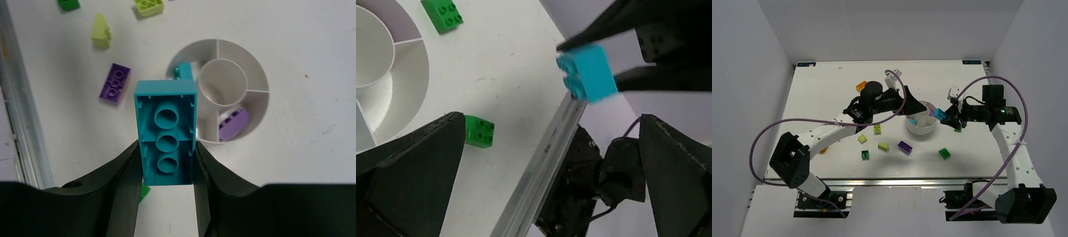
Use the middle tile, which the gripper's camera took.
Q: what is distance of the dish at (419, 70) to the camera
Answer in centimeters. Just the number.
A: 30.0
Q: For this image, determine the depth of the held cyan lego at (586, 72). Answer in centimeters. Just the number.
A: 20.0
Q: Need to know: does aligning with the dish at (419, 70) require a leftward move of the jaws?
A: Yep.
Q: Should you shift left or right to be lined up with the held cyan lego at (586, 72)?
A: right
